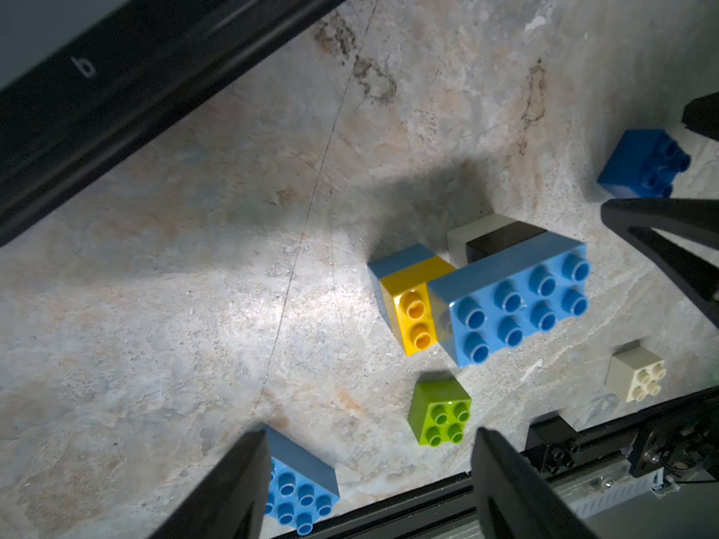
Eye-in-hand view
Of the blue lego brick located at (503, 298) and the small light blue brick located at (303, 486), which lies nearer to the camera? blue lego brick
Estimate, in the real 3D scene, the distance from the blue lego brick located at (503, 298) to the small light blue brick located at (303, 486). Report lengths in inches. 6.0
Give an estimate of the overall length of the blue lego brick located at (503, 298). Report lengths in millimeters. 67
